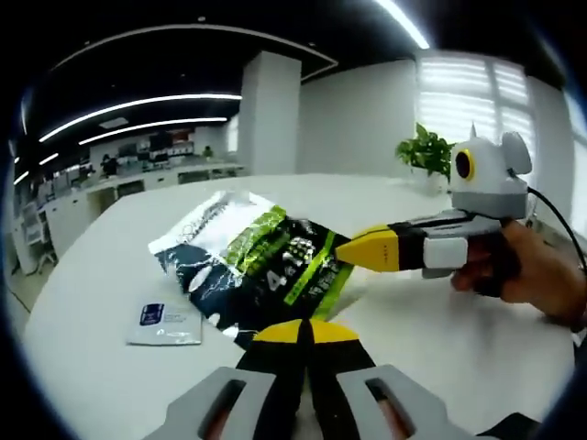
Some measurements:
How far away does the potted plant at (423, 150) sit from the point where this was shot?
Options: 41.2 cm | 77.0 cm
77.0 cm
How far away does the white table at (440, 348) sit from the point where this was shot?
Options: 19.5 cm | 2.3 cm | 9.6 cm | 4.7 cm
9.6 cm
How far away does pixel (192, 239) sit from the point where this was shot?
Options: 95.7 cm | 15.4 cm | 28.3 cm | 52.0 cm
15.4 cm
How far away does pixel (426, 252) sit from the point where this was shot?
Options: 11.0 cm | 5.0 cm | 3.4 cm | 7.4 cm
11.0 cm
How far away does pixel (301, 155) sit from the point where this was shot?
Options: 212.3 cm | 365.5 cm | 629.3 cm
365.5 cm
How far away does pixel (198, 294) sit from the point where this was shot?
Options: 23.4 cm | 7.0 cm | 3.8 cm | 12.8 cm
12.8 cm
